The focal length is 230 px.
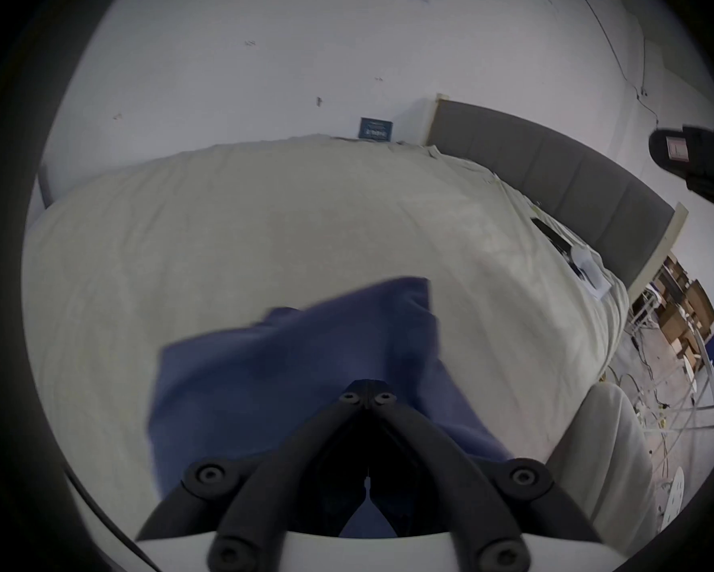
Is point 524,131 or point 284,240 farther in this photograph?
point 524,131

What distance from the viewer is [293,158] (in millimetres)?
548

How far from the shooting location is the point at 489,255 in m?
0.34

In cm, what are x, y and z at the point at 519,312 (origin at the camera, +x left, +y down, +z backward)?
(-21.6, 3.7, -25.3)

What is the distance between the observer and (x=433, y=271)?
0.929 feet

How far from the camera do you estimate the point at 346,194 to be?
403mm

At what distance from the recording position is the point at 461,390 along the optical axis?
0.568 feet

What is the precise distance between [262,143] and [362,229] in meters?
0.70

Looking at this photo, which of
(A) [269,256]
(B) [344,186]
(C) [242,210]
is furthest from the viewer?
(B) [344,186]

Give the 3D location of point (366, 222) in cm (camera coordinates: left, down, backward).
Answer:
(-1.4, -9.7, -34.1)

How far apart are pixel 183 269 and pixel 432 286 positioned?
0.972 ft

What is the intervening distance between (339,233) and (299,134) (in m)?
0.89

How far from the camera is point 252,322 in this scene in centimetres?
19.3

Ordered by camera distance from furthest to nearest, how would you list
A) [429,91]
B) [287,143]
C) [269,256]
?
[429,91] → [287,143] → [269,256]

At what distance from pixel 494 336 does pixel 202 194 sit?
51.5 centimetres

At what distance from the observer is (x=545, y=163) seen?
49.1 centimetres

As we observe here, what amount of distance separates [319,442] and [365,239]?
272 millimetres

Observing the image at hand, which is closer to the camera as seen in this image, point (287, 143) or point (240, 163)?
point (240, 163)

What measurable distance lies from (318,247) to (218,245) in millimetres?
131

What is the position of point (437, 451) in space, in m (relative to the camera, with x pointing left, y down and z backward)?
(-0.024, 0.050, -0.054)

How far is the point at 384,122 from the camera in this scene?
97.5cm

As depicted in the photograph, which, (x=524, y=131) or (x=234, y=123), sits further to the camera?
(x=234, y=123)

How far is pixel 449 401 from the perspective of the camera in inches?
6.27
